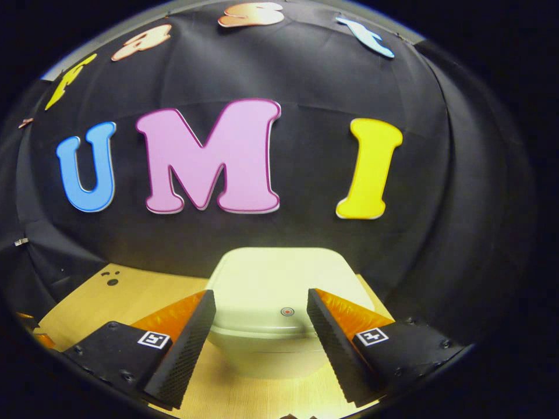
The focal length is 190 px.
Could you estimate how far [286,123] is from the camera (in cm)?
37.4

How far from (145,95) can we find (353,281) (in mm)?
623

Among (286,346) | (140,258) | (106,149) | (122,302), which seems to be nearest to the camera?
(286,346)

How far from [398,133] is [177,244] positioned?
0.725m

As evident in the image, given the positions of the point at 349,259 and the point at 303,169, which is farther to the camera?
the point at 349,259

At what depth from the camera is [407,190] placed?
1.525 ft

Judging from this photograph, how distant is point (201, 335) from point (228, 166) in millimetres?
379

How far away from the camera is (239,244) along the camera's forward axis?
50.7 centimetres

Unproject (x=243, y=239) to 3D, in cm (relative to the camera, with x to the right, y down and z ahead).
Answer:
(-9.6, 9.3, 49.8)

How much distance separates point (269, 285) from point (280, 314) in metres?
0.057

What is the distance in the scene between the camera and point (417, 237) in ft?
1.787

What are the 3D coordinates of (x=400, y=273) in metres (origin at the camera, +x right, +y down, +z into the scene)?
(0.506, 0.286, 0.614)

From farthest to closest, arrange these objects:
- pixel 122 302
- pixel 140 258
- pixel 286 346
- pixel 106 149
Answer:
1. pixel 140 258
2. pixel 122 302
3. pixel 106 149
4. pixel 286 346

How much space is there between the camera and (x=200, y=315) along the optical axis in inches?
3.78

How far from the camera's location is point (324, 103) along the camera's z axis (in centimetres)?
35.8

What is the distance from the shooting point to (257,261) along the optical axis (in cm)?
28.1

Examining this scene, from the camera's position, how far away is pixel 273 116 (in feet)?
1.196

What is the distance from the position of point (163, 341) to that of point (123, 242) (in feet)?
2.152

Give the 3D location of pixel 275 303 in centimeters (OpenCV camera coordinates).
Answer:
(-0.2, 11.8, 18.4)

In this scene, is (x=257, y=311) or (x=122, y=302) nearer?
(x=257, y=311)

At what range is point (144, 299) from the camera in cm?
43.6

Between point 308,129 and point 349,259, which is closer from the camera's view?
point 308,129

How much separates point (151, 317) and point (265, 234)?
1.381 feet
